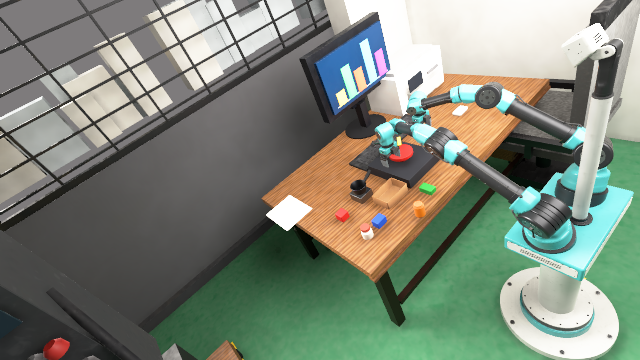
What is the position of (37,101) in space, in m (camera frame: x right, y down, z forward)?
(-1.877, -0.522, 2.123)

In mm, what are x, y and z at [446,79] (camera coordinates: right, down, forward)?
(1075, -854, 2715)

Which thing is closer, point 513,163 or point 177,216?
point 513,163

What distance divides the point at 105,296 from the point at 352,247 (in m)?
2.107

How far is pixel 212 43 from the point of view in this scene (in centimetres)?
270.8

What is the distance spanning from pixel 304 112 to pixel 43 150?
2.029 m

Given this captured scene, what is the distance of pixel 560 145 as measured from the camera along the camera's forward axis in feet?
6.294

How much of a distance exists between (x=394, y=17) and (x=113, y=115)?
8.781 ft

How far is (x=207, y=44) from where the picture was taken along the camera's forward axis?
8.472 feet

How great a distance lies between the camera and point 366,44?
219.4 centimetres

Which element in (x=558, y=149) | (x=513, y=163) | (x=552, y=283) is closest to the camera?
(x=552, y=283)

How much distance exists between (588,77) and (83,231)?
3276 millimetres

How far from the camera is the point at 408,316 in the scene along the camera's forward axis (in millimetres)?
2104

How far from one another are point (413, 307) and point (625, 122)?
2.203m

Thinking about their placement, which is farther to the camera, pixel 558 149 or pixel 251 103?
pixel 251 103

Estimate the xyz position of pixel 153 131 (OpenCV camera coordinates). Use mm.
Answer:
(-1244, -362, 2388)

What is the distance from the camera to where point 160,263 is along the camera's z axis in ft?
8.907

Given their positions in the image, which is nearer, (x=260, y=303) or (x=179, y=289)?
(x=260, y=303)

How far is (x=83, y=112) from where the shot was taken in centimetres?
210.5

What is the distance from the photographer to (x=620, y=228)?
205.6cm

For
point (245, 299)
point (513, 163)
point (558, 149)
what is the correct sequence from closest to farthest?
1. point (558, 149)
2. point (513, 163)
3. point (245, 299)

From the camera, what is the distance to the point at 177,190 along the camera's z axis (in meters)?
2.623

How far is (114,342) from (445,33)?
11.230 ft
